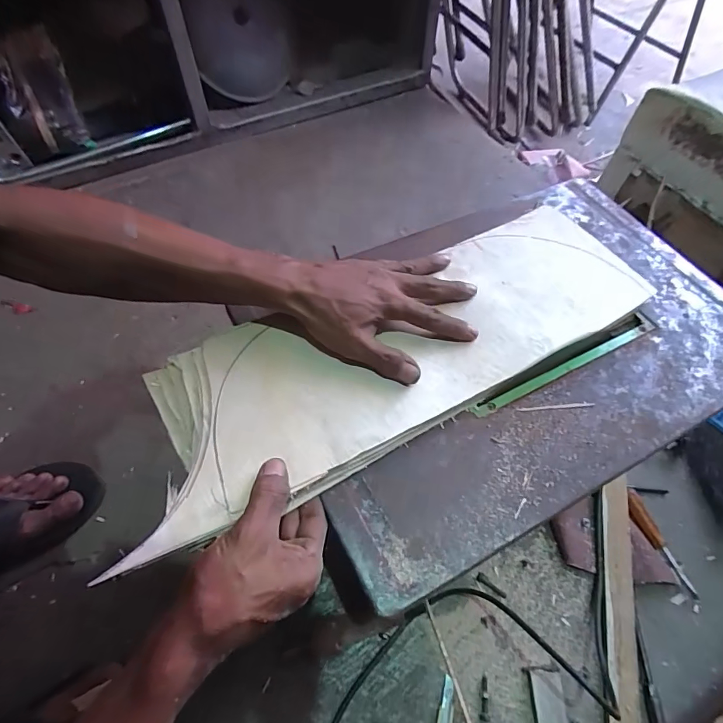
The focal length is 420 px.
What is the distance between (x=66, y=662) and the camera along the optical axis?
0.483m

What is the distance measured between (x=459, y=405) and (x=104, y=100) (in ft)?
3.109

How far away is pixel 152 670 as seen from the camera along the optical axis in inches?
9.09

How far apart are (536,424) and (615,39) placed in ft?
7.169

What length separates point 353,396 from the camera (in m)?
0.362

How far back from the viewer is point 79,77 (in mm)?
844

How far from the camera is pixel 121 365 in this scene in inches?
26.37

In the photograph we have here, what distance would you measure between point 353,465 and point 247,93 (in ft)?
3.081

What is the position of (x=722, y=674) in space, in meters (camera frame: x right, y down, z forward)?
(0.423, 0.368, 0.472)

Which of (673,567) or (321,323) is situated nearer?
(321,323)

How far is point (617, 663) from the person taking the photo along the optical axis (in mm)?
462

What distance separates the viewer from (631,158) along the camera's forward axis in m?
0.990

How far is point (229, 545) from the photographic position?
0.264 m

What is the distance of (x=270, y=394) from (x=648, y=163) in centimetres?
106.2

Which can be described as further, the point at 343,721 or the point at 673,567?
the point at 673,567

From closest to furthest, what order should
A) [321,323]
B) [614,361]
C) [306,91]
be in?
[321,323] → [614,361] → [306,91]

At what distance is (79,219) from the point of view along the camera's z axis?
0.333m

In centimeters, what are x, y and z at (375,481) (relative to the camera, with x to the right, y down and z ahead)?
(1.2, 9.9, 34.2)

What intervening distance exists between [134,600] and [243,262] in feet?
1.463

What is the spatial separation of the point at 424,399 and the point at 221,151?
84.6 cm

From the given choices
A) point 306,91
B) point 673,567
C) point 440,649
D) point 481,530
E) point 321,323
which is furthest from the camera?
point 306,91

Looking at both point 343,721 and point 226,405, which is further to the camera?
point 343,721

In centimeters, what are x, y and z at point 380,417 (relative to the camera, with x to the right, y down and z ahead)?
(1.6, 4.8, 35.1)
